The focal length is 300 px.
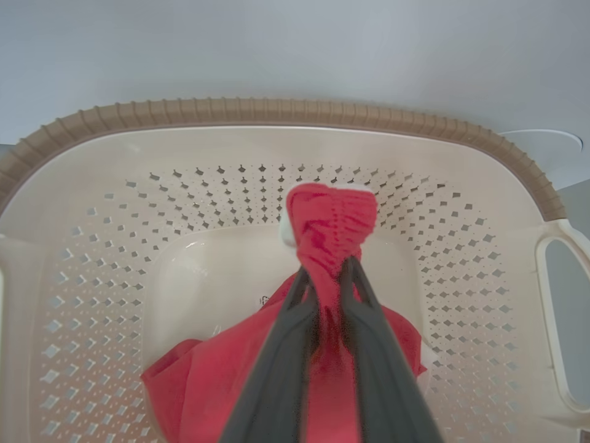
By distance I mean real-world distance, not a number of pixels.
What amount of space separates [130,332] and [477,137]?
0.970ft

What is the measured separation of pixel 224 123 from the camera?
190mm

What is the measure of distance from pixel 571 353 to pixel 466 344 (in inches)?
10.86

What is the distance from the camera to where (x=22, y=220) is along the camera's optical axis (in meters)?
0.187

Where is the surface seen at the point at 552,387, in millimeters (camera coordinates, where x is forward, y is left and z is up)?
(135, -136, -88)

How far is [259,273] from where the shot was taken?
0.934 ft

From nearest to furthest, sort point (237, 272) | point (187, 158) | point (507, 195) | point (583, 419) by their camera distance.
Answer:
point (583, 419) → point (507, 195) → point (187, 158) → point (237, 272)

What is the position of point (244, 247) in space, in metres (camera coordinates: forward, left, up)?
(0.289, 0.047, -0.026)

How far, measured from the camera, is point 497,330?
169 millimetres

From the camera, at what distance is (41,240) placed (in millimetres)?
197

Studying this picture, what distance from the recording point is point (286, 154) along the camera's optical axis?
219mm

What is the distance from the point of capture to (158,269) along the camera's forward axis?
10.93 inches

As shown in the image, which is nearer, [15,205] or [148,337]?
[15,205]

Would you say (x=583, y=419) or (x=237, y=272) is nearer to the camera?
(x=583, y=419)

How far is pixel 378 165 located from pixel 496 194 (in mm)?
82

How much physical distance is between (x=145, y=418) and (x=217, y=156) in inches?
8.52

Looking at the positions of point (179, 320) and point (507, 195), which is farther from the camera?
point (179, 320)

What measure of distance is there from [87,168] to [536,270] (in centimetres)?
28.0

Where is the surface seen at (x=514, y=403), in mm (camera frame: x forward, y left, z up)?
(153, -128, -107)

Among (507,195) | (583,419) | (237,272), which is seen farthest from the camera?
(237,272)

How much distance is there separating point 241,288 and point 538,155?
0.965ft

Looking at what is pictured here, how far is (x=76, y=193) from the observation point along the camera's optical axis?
213mm

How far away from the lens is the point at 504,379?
161 mm
